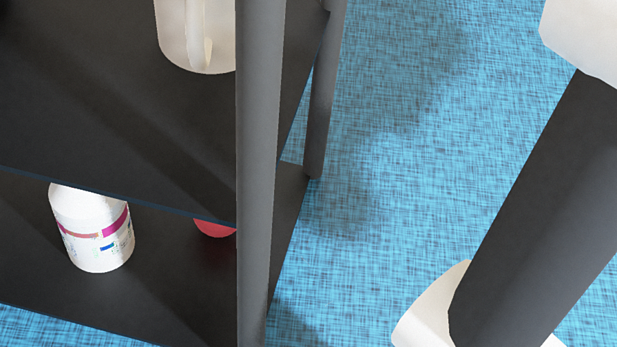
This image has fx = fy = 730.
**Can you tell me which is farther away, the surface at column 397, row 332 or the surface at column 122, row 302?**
In this photo, of the surface at column 397, row 332 and the surface at column 122, row 302, the more distant one is the surface at column 122, row 302.

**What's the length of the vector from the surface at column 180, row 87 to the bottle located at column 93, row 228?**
Measured point to point, the surface at column 180, row 87 and the bottle located at column 93, row 228 are 145 mm apart.

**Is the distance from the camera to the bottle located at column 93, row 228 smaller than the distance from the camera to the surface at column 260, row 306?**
no

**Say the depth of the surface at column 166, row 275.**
In this image, the depth of the surface at column 166, row 275 is roughly 583 mm.

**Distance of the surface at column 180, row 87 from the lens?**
Measured from the camera, the surface at column 180, row 87 is 452 mm away.

